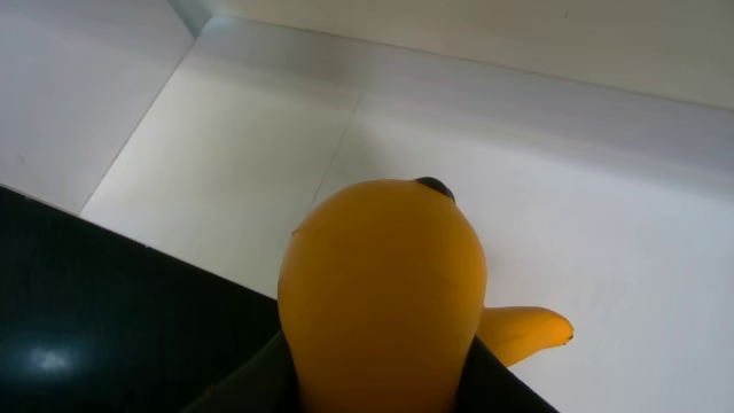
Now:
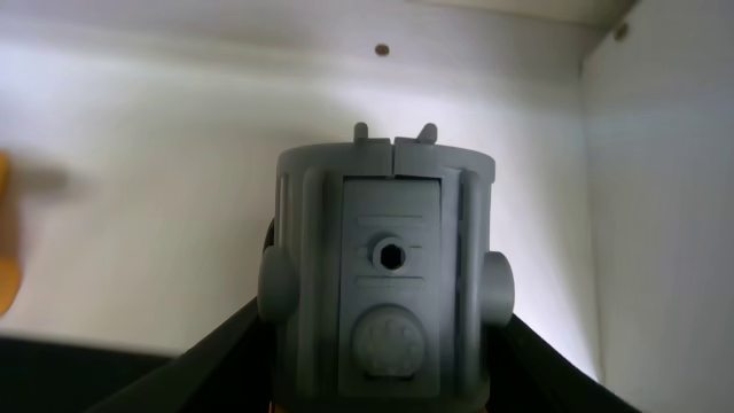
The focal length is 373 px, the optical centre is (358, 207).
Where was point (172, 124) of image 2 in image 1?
[606, 219]
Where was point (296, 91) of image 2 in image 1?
[727, 204]
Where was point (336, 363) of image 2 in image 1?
moved
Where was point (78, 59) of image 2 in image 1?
[515, 151]
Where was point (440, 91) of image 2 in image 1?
out of view
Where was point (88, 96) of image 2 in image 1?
[528, 184]
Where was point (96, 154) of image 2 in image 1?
[542, 235]
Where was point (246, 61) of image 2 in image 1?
[668, 169]
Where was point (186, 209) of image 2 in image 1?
[630, 299]
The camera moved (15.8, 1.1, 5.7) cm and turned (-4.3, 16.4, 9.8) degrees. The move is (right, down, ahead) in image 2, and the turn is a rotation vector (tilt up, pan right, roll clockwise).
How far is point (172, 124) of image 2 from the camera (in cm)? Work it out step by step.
In image 1: (606, 219)
Lens distortion: small
Without the rotation = (606, 219) rotated by (4.3, -16.4, -9.8) degrees = (471, 162)
Parallax in x = 471 − 172 = 299 px
Pixels from centre = 471 − 358 = 113 px
Depth = (focal length × move right − pixels from centre × move ahead) / parallax = (373 × 15.8 − 113 × 5.7) / 299 = (5893.4 − 644.1) / 299 = 5249.3 / 299 = 17.6 cm
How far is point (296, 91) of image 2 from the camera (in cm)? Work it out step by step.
In image 1: (727, 204)
Lens distortion: small
Without the rotation = (727, 204) rotated by (4.3, -16.4, -9.8) degrees = (554, 136)
Parallax in x = 554 − 296 = 258 px
Pixels from centre = 554 − 358 = 196 px
Depth = (focal length × move right − pixels from centre × move ahead) / parallax = (373 × 15.8 − 196 × 5.7) / 258 = (5893.4 − 1117.2) / 258 = 4776.2 / 258 = 18.5 cm
